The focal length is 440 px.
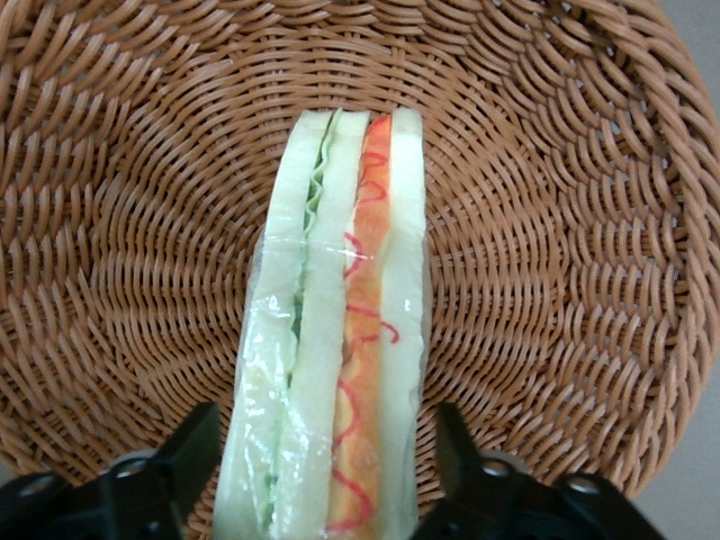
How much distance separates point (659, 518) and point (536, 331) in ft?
0.489

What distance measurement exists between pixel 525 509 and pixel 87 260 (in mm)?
201

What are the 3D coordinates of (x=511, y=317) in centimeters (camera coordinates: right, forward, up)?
(6.9, 20.2, -1.9)

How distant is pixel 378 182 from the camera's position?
0.451 ft

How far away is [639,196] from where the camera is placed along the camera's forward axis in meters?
0.159

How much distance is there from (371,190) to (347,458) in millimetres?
77

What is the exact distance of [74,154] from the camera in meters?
0.178

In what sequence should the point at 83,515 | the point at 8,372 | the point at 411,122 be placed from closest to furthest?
the point at 83,515, the point at 411,122, the point at 8,372

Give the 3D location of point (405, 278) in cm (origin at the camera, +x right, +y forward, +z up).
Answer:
(1.2, 12.6, -0.1)

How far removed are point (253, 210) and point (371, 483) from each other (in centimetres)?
13.0

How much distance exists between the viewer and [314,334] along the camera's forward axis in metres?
0.117

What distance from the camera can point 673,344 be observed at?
16.1cm

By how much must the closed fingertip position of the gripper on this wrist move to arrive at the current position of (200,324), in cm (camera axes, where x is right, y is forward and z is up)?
(-6.5, 4.3, 2.9)

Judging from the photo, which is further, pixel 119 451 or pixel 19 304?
pixel 119 451

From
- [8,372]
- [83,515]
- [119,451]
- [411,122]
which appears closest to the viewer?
[83,515]

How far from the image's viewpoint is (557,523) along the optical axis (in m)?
0.097

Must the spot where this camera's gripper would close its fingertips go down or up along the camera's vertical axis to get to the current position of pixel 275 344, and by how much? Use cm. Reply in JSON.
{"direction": "up", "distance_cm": 3.4}

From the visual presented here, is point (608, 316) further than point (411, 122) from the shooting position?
Yes

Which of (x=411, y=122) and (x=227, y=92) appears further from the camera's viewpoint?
(x=227, y=92)

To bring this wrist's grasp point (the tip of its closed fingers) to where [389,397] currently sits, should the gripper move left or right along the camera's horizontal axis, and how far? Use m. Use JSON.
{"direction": "right", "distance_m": 0.019}

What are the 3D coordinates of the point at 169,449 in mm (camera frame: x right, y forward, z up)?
(-54, 121, -48)

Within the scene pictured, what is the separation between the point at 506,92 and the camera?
17.8 cm

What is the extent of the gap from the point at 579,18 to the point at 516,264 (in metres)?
0.097

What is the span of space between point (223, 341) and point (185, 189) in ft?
0.238

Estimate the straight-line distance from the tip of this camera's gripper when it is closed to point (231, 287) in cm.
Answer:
7.9

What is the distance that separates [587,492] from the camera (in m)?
0.097

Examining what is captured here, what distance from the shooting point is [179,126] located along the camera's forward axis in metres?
0.184
